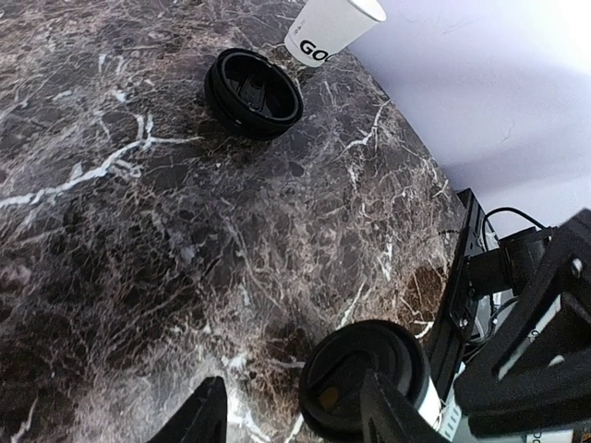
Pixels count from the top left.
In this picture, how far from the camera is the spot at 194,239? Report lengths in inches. Approximately 8.4 inches.
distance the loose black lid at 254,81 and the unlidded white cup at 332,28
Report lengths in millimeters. They're about 127 millimeters apart.
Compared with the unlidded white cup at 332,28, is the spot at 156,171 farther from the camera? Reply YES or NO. NO
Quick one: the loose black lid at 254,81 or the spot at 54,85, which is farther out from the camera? The loose black lid at 254,81 is deeper.
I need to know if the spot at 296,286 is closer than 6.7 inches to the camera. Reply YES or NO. NO
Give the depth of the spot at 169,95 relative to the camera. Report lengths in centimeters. That's 23.9 centimeters.
